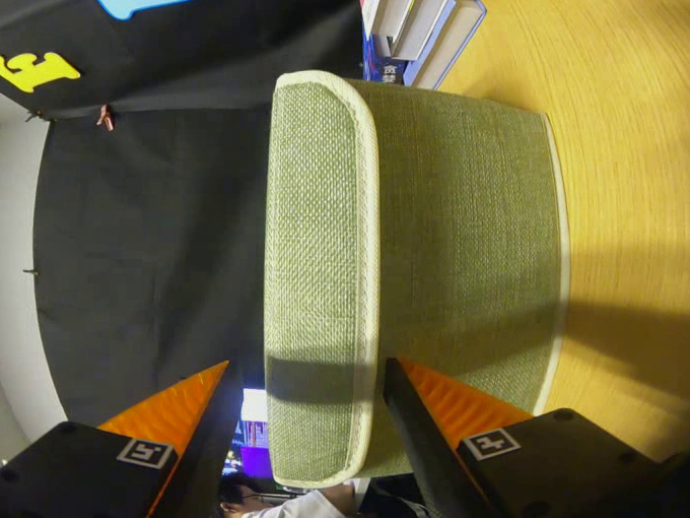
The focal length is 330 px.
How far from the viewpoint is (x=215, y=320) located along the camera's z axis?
1.05m

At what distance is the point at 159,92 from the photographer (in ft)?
3.03

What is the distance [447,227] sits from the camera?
0.543 ft

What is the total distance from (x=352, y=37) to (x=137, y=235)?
40.91 inches

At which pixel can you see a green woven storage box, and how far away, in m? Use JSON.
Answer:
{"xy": [426, 260], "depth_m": 0.165}

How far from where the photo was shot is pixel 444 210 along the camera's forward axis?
0.17 metres

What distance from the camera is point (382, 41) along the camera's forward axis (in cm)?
27.3

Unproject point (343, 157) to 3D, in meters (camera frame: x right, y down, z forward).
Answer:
(0.000, -0.052, 0.143)

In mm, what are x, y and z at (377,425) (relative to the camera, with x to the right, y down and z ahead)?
(19, 100, 154)

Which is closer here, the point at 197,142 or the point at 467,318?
the point at 467,318

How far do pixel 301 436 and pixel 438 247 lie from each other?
129 millimetres

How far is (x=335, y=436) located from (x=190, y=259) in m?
1.04

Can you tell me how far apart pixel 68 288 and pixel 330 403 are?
1.49m

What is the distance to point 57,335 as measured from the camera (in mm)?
1059

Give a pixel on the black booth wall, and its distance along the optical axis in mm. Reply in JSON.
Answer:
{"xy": [152, 260], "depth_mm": 1050}

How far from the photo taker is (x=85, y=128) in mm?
1033

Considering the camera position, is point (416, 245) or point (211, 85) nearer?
point (416, 245)

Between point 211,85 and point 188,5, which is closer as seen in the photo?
point 188,5

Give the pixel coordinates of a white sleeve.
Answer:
(294, 517)

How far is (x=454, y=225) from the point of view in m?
0.17
